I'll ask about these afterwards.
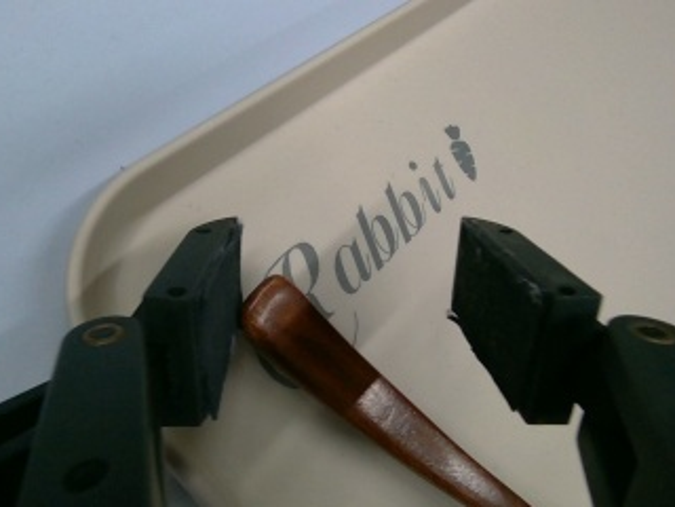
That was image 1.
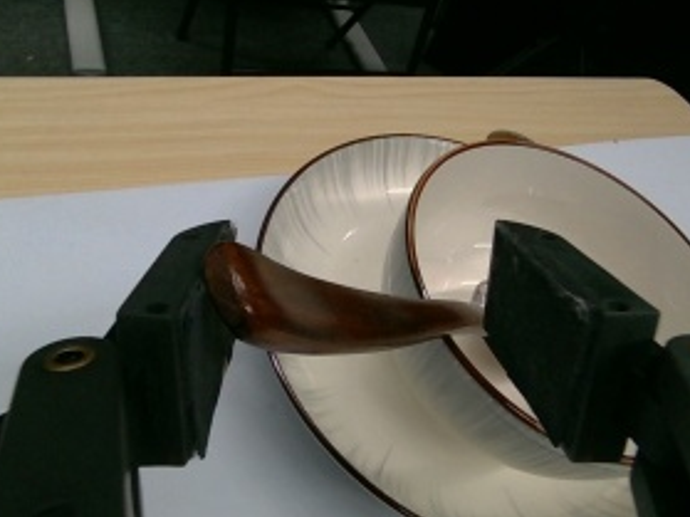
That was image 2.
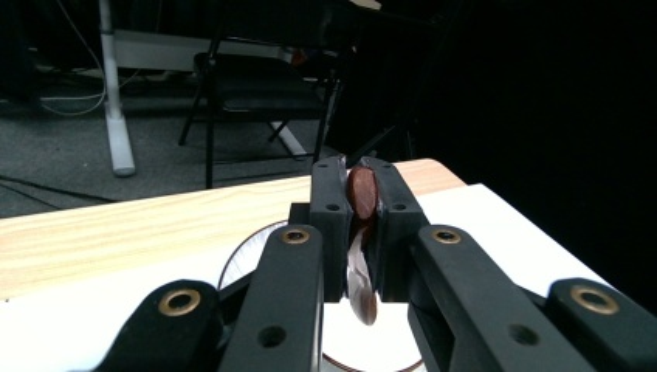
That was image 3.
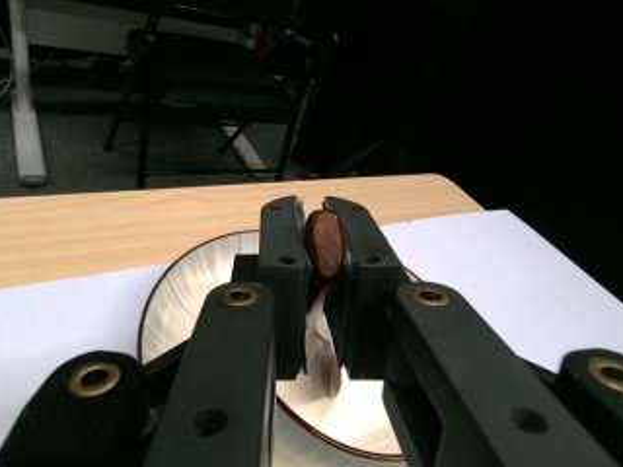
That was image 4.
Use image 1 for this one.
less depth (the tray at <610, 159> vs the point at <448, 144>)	The point at <448, 144>
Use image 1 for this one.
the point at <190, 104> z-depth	0.123 metres
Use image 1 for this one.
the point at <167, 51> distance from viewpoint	0.125 metres
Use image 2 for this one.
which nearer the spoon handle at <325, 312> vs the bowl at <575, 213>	The spoon handle
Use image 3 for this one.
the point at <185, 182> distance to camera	1.279 metres
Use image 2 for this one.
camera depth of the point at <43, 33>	1.224 metres
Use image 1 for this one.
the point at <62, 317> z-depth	0.098 metres
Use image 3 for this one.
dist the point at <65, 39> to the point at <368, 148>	1.393 metres
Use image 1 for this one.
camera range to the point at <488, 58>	0.173 metres
